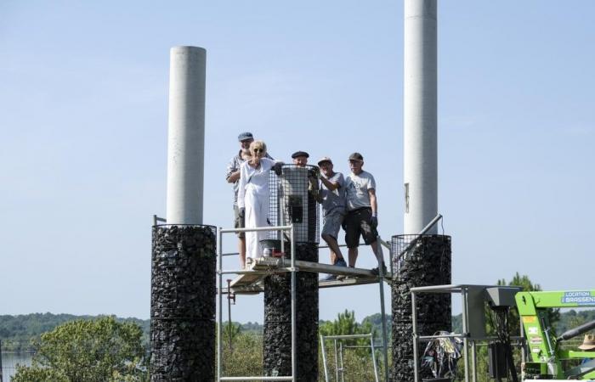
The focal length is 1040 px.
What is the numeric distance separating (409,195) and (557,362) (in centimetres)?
524

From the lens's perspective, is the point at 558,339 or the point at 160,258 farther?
the point at 160,258

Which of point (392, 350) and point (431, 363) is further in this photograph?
point (392, 350)

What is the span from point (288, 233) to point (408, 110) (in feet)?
10.0

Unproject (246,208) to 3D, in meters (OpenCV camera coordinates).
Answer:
(-0.79, 0.27, 16.31)

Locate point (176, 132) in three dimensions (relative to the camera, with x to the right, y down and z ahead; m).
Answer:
(-1.95, -0.94, 16.75)

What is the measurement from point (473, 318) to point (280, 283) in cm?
425

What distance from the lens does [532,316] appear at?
42.4ft

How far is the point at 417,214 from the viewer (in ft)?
56.9

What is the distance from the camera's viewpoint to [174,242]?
53.4 feet

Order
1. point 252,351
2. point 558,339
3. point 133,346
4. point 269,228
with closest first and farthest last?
point 558,339 < point 269,228 < point 252,351 < point 133,346

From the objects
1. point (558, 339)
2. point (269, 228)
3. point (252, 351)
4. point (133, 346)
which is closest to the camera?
point (558, 339)

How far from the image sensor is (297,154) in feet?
55.2

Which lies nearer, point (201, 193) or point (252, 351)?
point (201, 193)

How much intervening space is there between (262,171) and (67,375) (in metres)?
33.9

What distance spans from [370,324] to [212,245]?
5252cm

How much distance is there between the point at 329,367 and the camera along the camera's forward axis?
30625mm

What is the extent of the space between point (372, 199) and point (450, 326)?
2.45 m

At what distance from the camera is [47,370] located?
50812 millimetres

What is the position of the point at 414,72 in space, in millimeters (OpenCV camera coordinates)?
(1965, -1993, 17531)

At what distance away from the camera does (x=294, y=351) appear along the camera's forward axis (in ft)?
52.0

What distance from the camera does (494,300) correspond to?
43.4 ft

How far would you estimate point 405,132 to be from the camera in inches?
690
